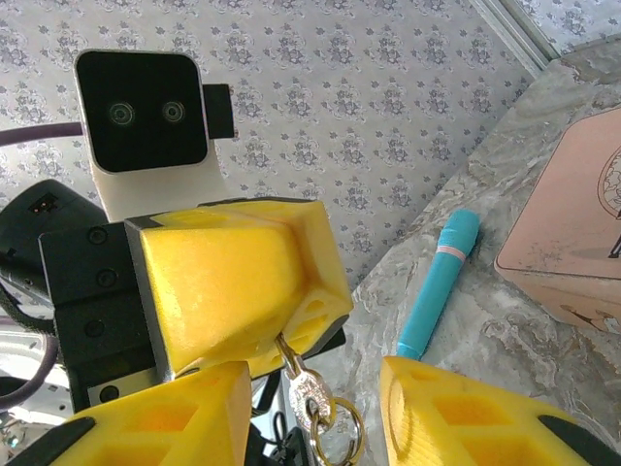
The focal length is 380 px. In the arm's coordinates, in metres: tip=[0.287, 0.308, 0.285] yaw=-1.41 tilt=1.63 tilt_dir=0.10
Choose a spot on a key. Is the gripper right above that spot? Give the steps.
Key: pixel (310, 394)
Where the gripper would land: (316, 377)
Gap right in the picture ≈ 0.001 m
Gap up in the picture ≈ -0.008 m
Picture right, in the arm's axes = (cos(yaw), sin(yaw)) = (cos(-1.41), sin(-1.41)) = (0.160, -0.987)
Picture up, in the arm's axes = (-sin(yaw), cos(yaw)) = (0.987, 0.160)
Move = gap right × picture right + gap up × picture up = 0.001 × (0.160, -0.987) + (-0.008) × (0.987, 0.160) = (-0.008, -0.002) m
Goal = tip + move = (0.287, 0.308) + (-0.008, -0.002) = (0.279, 0.306) m
Length of the move = √((-0.008)² + (-0.002)²) = 0.008 m
Lined up (within 0.02 m)? 0.008 < 0.02, so yes
